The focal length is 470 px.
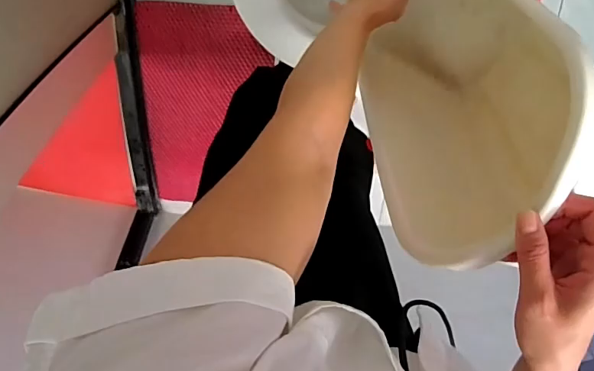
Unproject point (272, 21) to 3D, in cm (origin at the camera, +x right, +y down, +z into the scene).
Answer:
(-4.0, -24.9, 69.1)

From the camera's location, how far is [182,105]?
50.80 inches

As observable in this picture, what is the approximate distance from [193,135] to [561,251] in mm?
1197

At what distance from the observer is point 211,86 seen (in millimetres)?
1263

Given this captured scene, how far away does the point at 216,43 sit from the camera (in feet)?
3.842

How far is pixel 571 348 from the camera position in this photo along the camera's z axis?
24.9cm

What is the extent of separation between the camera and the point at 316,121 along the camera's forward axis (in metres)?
0.340

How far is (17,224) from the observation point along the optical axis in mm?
740

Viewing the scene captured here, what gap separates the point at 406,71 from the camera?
23.48 inches

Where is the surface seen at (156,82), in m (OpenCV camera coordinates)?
(-0.387, -0.269, 1.236)

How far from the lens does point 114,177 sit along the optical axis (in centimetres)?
135.7

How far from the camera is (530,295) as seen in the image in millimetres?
252

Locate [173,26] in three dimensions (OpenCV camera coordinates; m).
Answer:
(-0.323, -0.393, 1.128)
